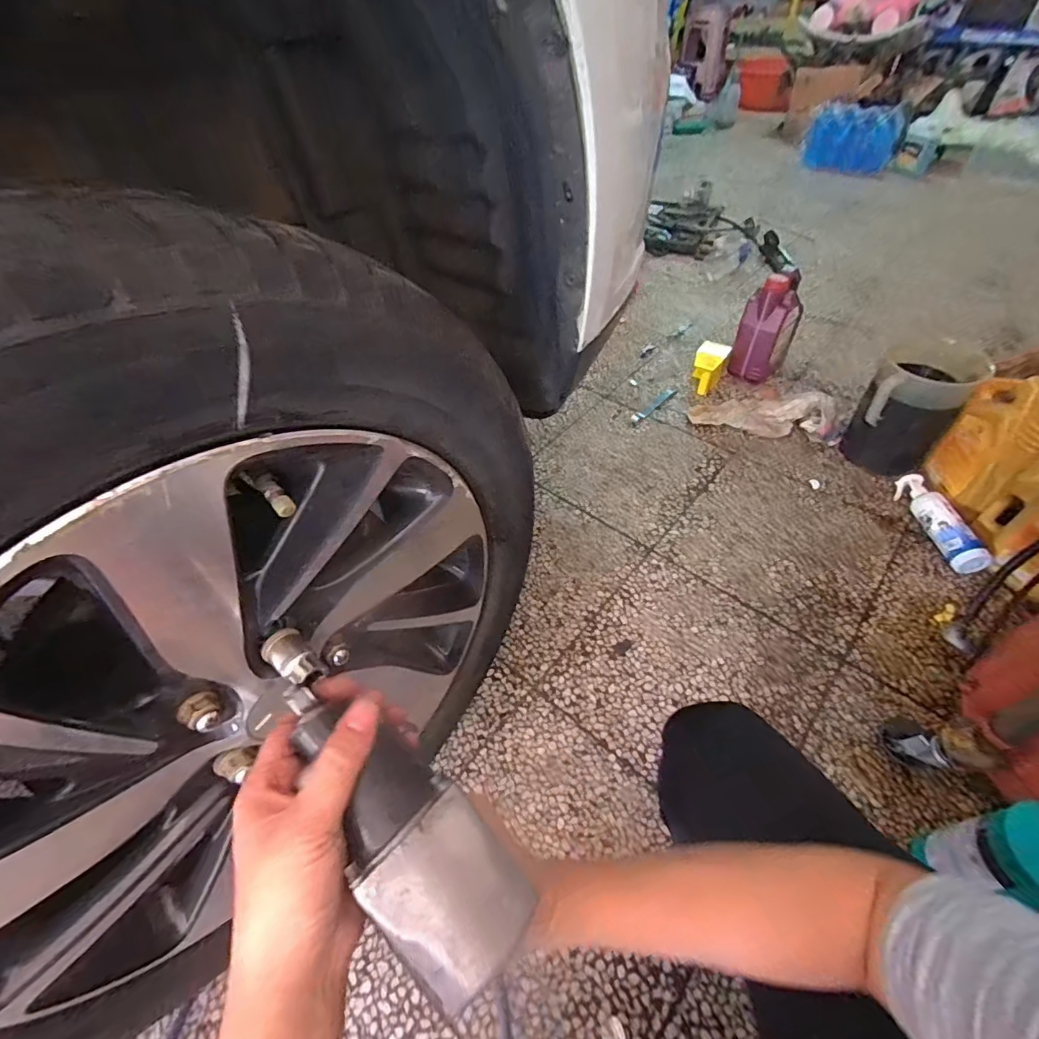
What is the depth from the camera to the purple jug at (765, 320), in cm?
135.6
